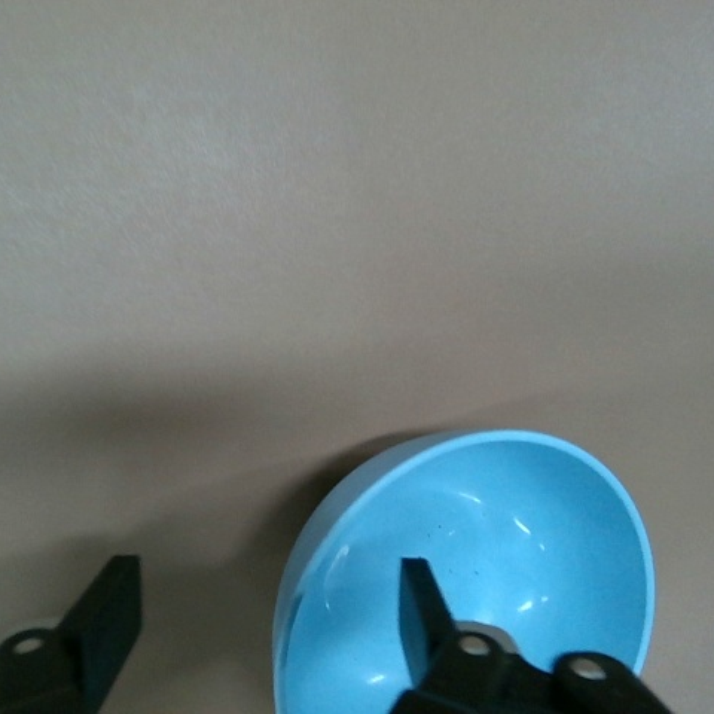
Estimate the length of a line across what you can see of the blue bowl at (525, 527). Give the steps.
Real size ≈ 12.1 cm
Edges: (278, 594), (646, 536)
Size in pixels = √((646 − 278)² + (594 − 536)²) = 373 px
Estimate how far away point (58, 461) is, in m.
0.186
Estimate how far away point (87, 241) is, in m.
0.181
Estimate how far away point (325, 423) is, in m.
0.210
